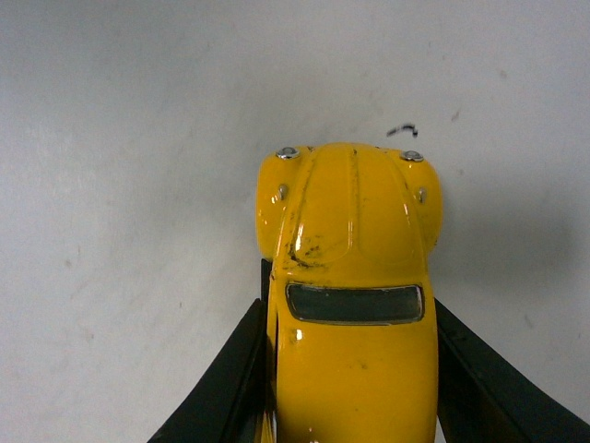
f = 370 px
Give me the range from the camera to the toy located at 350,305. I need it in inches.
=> I'd say 3.0in.
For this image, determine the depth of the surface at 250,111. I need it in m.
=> I'd estimate 0.108m.
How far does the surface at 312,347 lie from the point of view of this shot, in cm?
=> The depth is 7.3cm.
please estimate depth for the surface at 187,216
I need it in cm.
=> I'd estimate 10.8cm.
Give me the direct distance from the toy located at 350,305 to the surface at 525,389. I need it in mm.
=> About 34mm apart.
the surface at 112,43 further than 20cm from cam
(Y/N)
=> N
